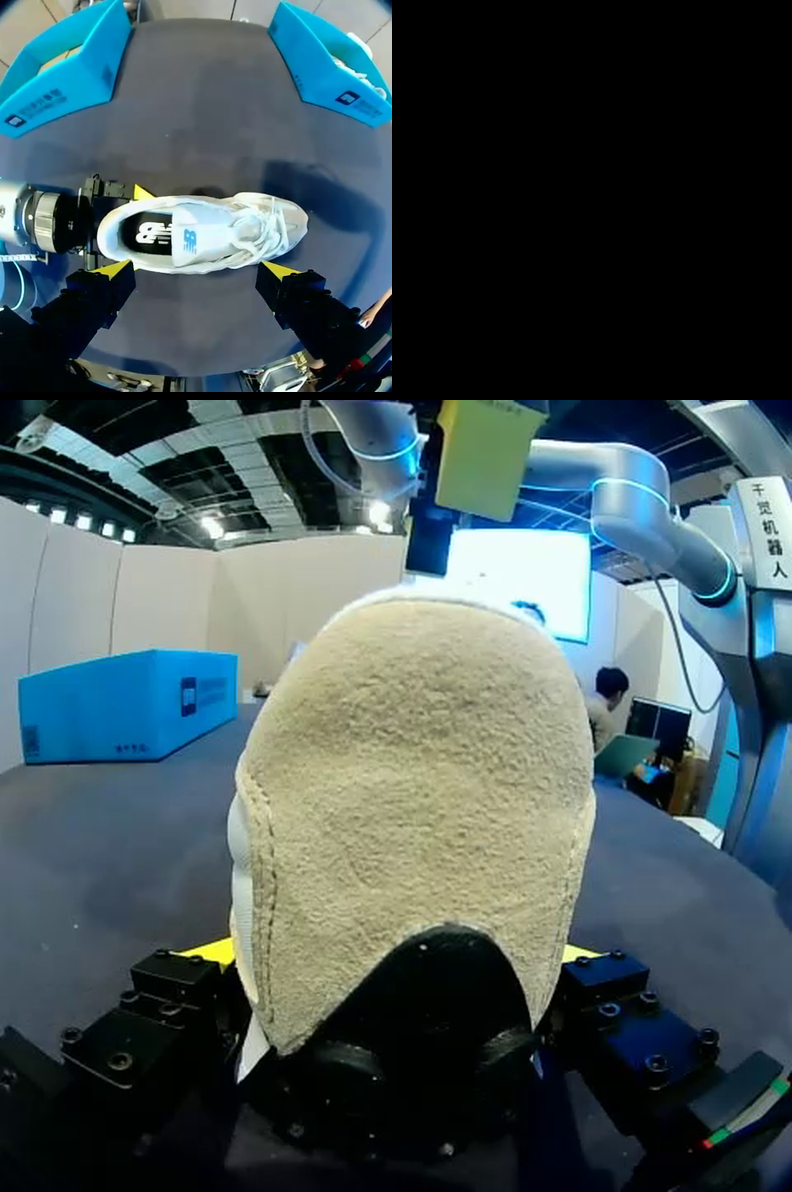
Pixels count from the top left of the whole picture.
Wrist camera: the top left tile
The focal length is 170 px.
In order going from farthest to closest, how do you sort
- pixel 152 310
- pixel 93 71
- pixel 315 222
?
pixel 315 222
pixel 152 310
pixel 93 71

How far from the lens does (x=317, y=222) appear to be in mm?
276

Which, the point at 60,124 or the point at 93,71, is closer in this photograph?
the point at 93,71

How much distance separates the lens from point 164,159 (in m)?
0.272

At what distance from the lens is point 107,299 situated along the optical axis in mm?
66

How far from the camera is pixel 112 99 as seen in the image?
0.907 ft

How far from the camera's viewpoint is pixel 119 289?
0.264 feet

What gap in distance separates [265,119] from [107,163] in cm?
29.7

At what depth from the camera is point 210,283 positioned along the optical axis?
0.262m

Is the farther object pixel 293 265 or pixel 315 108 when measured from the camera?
pixel 315 108

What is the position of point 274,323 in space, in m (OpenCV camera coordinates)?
(0.167, 0.268, 0.260)

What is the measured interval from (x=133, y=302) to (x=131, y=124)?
32.2cm

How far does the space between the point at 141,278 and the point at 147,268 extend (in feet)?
0.351

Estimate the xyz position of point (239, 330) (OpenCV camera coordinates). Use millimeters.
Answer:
(85, 265, 257)

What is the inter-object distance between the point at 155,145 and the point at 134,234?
0.147 meters

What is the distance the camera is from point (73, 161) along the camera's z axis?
10.48 inches

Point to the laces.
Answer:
[263,229]

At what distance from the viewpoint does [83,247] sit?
0.189m
